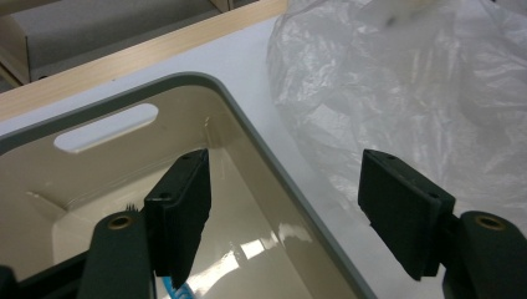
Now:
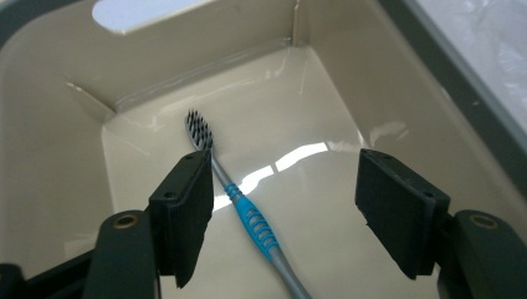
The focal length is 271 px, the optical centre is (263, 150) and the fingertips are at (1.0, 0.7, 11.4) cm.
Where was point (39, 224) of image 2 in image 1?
out of view
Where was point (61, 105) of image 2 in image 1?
[18, 210]
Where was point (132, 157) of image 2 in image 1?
[78, 248]
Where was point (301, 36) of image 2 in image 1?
[215, 141]
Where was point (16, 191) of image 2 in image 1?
out of view
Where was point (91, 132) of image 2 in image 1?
[42, 229]
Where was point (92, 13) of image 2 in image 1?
[54, 142]
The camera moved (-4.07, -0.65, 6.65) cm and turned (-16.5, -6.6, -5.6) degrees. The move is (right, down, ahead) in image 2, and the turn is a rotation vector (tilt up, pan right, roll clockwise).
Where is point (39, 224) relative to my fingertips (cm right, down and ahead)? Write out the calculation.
Same point in image 1: out of view, so can't triangulate
Depth by eye ≈ 12.9 cm
Right of the camera ≈ -10.8 cm
Down from the camera ≈ 3.6 cm
From the fingertips = (right, down, depth) − fingertips = (-10.8, 3.6, 12.9) − (1.0, 0.7, 11.4) = (-11.8, 2.9, 1.5) cm
Would the fingertips close on that exact spot? no
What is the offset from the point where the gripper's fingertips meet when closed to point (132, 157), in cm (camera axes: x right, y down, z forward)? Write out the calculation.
Same point in image 1: (78, 248)
Lens distortion: small
Corrected for the turn = (78, 248) rotated by (16.5, 6.6, 5.6) degrees = (124, 148)
Parallax in y = 148 − 157 = -9 px, too small to triangulate
Depth by eye ≈ 19.2 cm
Right of the camera = (x − centre x) × depth / focal length = (132 − 263) × 19.2 / 271 = -9.3 cm
Down from the camera = (y − centre y) × depth / focal length = (157 − 150) × 19.2 / 271 = 0.5 cm
From the fingertips = (right, down, depth) − fingertips = (-9.3, 0.5, 19.2) − (1.0, 0.7, 11.4) = (-10.3, -0.2, 7.8) cm
Would the fingertips close on that exact spot? no
